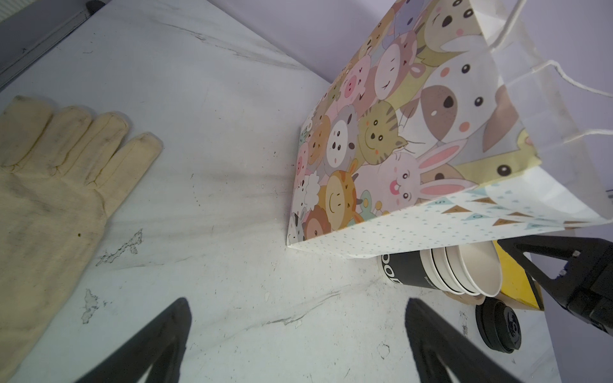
The gripper is, relative to the cream fabric glove at 67,180 in this image, on the right.
With the cream fabric glove at 67,180 as reference, camera depth of the paper bag at 441,157: closer.
direction to move the cream fabric glove at 67,180 to reach the paper bag at 441,157, left or right: right
The vertical direction in the image that takes the gripper toward the paper bag at 441,157 is up.
